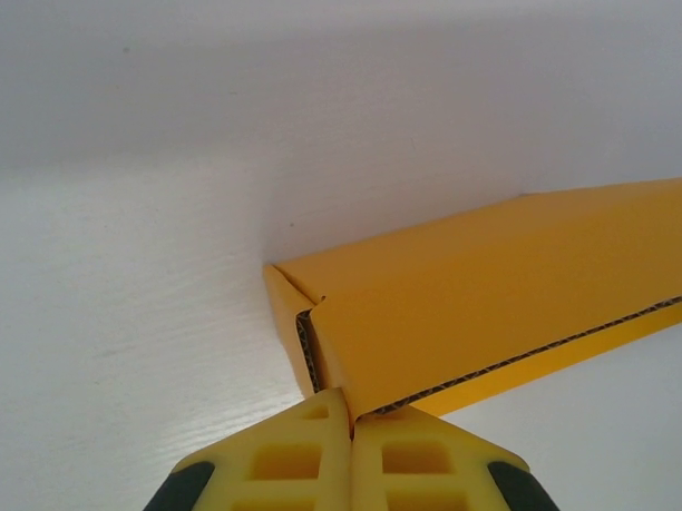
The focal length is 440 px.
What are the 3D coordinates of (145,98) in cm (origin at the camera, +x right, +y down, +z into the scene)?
(-8.2, -6.6, 18.0)

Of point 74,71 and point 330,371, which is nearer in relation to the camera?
point 330,371

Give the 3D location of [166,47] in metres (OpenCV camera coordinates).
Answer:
(-0.073, -0.087, 0.180)

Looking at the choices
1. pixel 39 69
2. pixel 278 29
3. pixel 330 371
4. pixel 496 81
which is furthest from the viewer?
pixel 496 81

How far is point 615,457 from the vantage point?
0.281 m

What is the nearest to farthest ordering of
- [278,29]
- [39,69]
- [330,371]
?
[330,371] → [39,69] → [278,29]

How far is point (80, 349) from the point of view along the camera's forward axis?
7.21 inches

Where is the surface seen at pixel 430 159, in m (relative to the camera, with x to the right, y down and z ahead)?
(0.045, -0.048, 0.221)

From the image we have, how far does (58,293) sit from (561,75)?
0.271 meters

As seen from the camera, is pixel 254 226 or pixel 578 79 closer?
pixel 254 226

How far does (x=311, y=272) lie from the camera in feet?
0.512

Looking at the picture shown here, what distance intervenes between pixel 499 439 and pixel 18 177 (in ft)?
0.893

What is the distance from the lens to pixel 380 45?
207mm

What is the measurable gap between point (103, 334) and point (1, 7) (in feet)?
0.437

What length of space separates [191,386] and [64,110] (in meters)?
0.129

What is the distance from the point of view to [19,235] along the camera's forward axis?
0.172 m

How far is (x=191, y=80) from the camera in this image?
184 millimetres

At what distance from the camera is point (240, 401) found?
20.6 cm

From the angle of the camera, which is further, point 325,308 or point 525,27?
point 525,27

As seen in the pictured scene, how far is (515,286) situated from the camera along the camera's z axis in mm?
103

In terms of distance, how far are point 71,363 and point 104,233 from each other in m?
0.057

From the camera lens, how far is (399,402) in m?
0.077

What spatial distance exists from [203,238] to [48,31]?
0.100 meters
